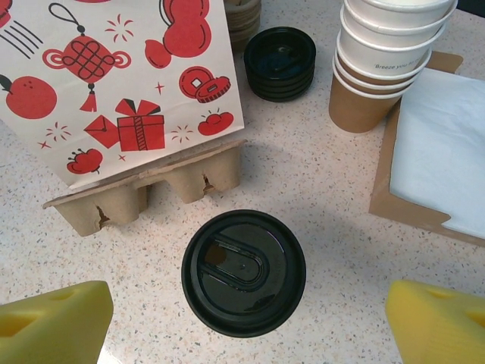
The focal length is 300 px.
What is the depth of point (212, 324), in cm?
19.4
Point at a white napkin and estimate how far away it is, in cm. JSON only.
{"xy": [438, 161], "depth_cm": 32.6}
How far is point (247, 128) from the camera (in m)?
0.393
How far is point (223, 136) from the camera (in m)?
0.387
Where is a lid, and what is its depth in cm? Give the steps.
Pixel: (245, 273)
Edges: (243, 210), (243, 337)
Size in the image = 337 - 210 = 127 px
Real size ≈ 8.6 cm
Depth = focal length * real size / size in the image = 300 * 8.6 / 127 = 20.3 cm
